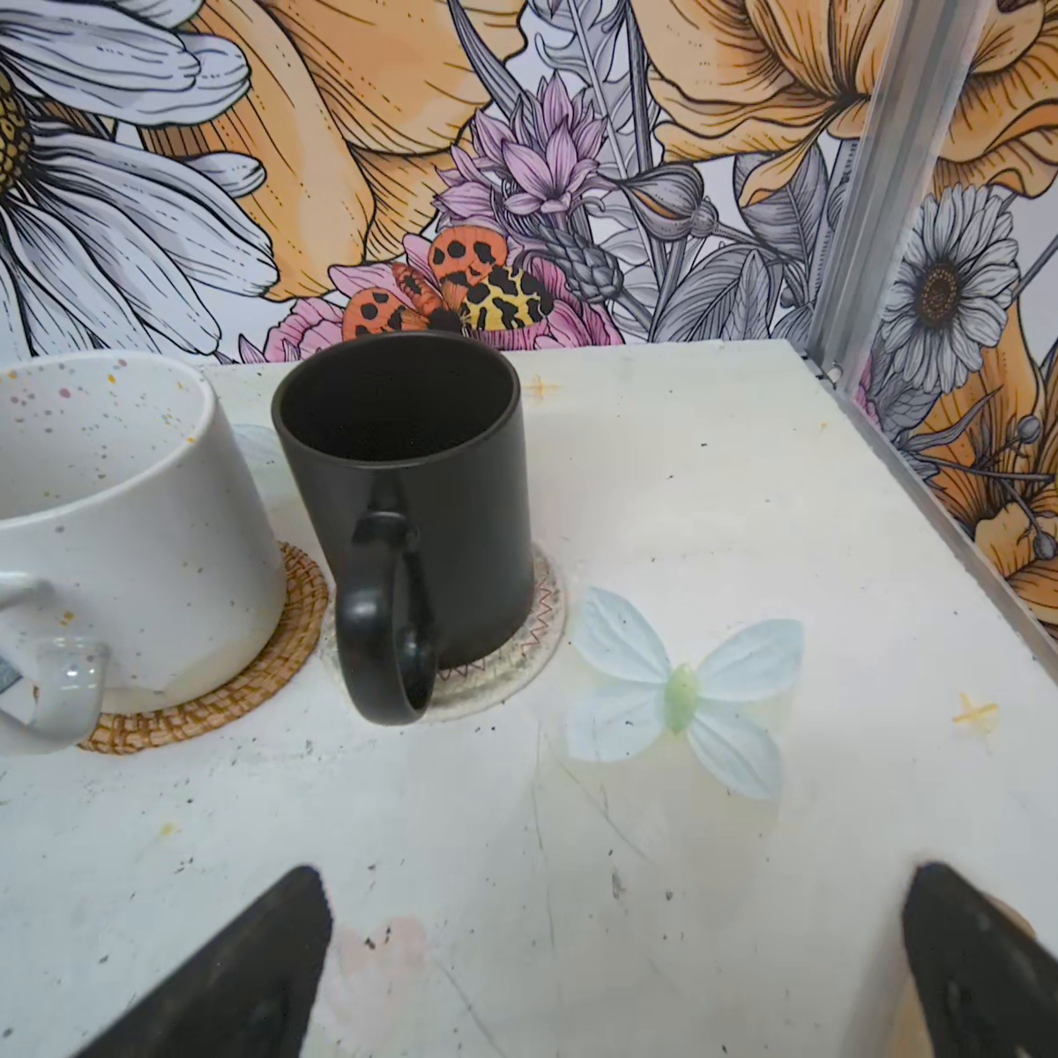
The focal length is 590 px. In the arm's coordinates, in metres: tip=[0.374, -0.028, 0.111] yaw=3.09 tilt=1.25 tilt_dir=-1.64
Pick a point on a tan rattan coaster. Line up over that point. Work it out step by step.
Tan rattan coaster: pixel (125, 733)
Going straight down, the gripper lands at: (596, 1032)
Gap right in the picture ~ -0.175 m
Gap up in the picture ~ 0.083 m
Picture right, in the arm's axes = (cos(yaw), sin(yaw)) = (cos(3.09), sin(3.09)) = (-0.999, 0.052)
Picture up, in the arm's axes = (-sin(yaw), cos(yaw)) = (-0.052, -0.999)
Move = gap right * picture right + gap up * picture up = -0.175 * (-0.999, 0.052) + 0.083 * (-0.052, -0.999) = (0.171, -0.092) m
Goal = tip + move = (0.374, -0.028) + (0.171, -0.092) = (0.545, -0.120) m
Length of the move = sqrt(0.171**2 + (-0.092)**2) = 0.194 m
Lined up before moving (within 0.02 m)? 0.194 >= 0.02, so no
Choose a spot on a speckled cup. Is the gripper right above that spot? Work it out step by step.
Speckled cup: pixel (108, 531)
Going straight down, the gripper lands at: (596, 1032)
Gap right in the picture ~ -0.139 m
Gap up in the picture ~ 0.093 m
Picture right, in the arm's axes = (cos(yaw), sin(yaw)) = (cos(3.09), sin(3.09)) = (-0.999, 0.052)
Picture up, in the arm's axes = (-sin(yaw), cos(yaw)) = (-0.052, -0.999)
Move = gap right * picture right + gap up * picture up = -0.139 * (-0.999, 0.052) + 0.093 * (-0.052, -0.999) = (0.134, -0.100) m
Goal = tip + move = (0.374, -0.028) + (0.134, -0.100) = (0.508, -0.128) m
Length of the move = sqrt(0.134**2 + (-0.100)**2) = 0.167 m
Lined up (within 0.02 m)? 0.167 >= 0.02, so no
